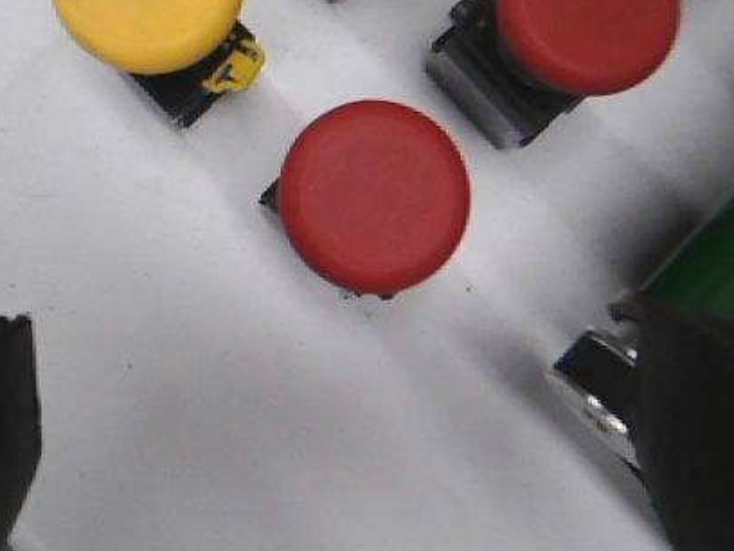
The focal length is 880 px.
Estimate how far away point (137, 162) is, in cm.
24.3
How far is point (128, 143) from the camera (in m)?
0.243
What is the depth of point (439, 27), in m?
0.255
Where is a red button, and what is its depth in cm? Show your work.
Pixel: (373, 180)
Opposite edges: (306, 128), (441, 263)
Span in the image = sqrt((441 - 306)^2 + (263 - 128)^2) = 191 px
Real span ≈ 3.8 cm
Distance = focal length * real span / span in the image = 880 * 3.8 / 191 = 17.5 cm
